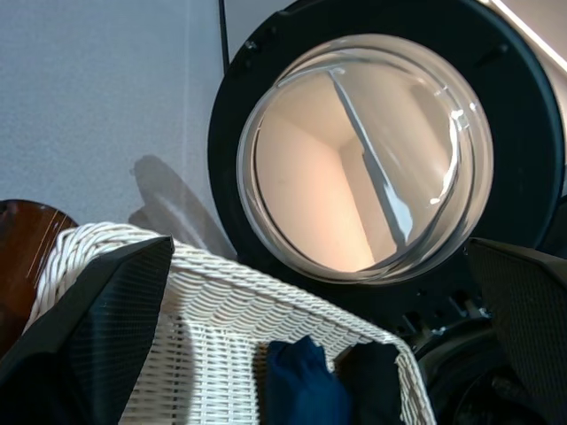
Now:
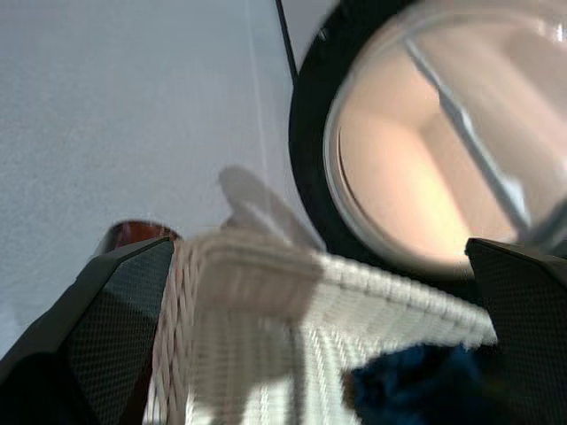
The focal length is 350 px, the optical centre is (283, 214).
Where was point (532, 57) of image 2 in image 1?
[424, 106]
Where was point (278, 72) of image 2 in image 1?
[211, 68]
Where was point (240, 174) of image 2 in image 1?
[157, 166]
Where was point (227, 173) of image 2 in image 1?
[143, 163]
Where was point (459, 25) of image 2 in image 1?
[372, 65]
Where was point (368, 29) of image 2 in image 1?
[297, 50]
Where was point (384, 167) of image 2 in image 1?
[296, 180]
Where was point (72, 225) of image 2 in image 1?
out of view
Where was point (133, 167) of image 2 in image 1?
[34, 141]
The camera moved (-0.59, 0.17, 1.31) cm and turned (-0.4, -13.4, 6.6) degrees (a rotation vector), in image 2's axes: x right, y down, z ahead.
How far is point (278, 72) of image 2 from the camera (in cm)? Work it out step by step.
Match in image 1: (211, 68)
Lens distortion: small
Corrected for the turn = (211, 68) rotated by (0.4, 13.4, -6.6) degrees = (278, 73)
Shift in y = 73 - 72 = 1 px, too small to triangulate
Estimated depth ≈ 119.3 cm
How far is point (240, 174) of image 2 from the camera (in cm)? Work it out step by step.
Match in image 1: (157, 166)
Lens distortion: small
Corrected for the turn = (157, 166) rotated by (0.4, 13.4, -6.6) degrees = (239, 176)
Shift in y = 176 - 174 = 2 px, too small to triangulate
Estimated depth ≈ 82.4 cm
